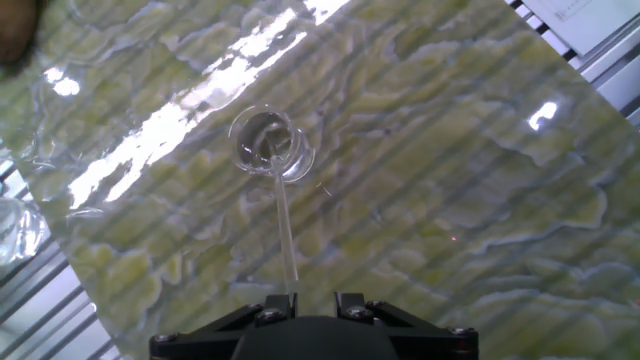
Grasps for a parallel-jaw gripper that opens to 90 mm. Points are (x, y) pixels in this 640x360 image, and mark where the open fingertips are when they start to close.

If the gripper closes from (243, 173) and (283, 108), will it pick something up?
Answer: Yes

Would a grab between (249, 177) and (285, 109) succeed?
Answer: Yes

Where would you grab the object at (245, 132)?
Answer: [[247, 175], [286, 110]]

